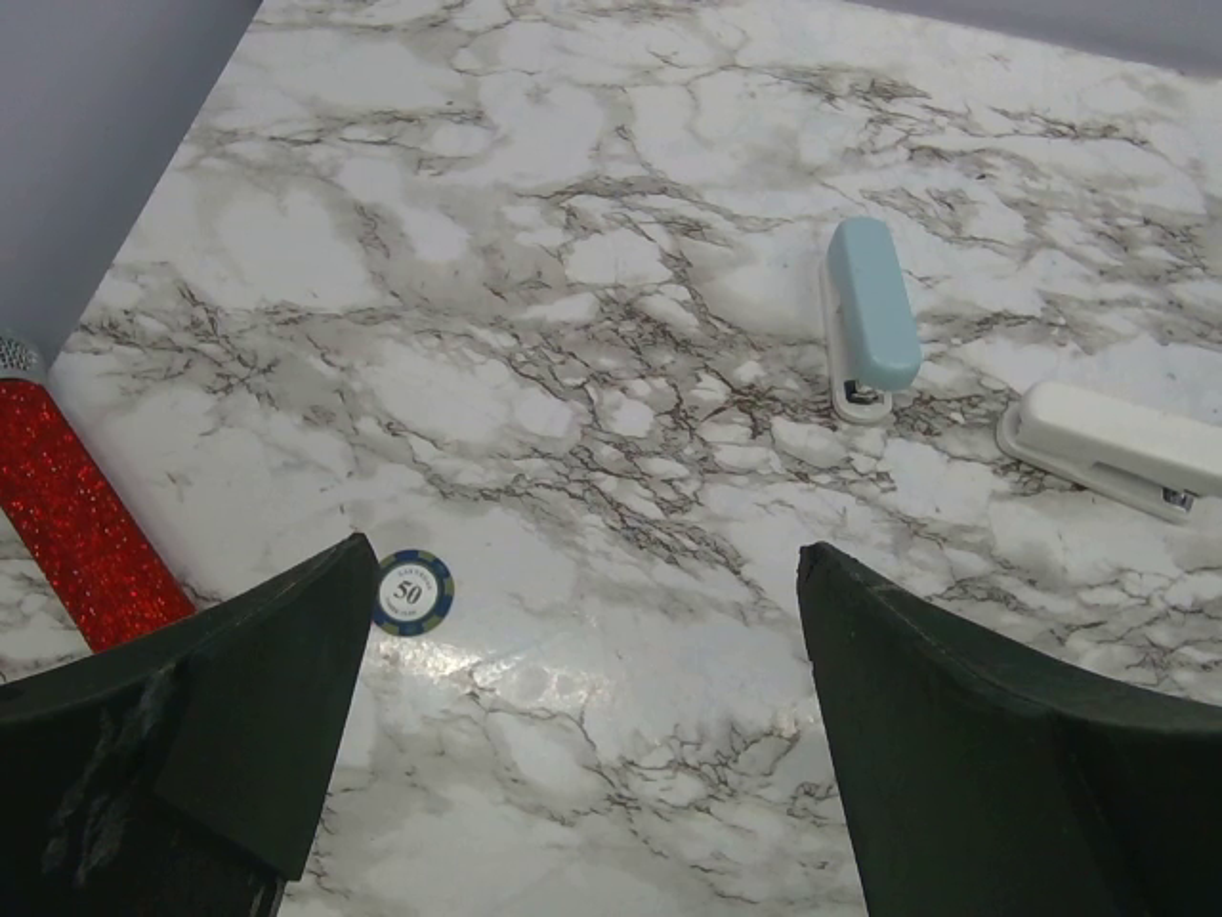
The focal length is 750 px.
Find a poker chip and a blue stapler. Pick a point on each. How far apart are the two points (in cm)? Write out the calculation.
Poker chip: at (413, 591), depth ≈ 34.1 cm
Blue stapler: at (869, 316), depth ≈ 35.7 cm
Offset across the image ≈ 25.0 cm
Depth offset = 35.7 - 34.1 = 1.6 cm
Total distance = sqrt(offset across the image^2 + depth offset^2) = sqrt(25.0^2 + 1.6^2) = 25.1 cm
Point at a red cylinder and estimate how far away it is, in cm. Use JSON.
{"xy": [77, 535], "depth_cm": 31.1}
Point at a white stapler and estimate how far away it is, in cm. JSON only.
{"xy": [1117, 449], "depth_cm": 34.4}
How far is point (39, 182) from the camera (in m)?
0.387
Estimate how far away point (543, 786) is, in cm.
31.3
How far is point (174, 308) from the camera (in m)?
0.391
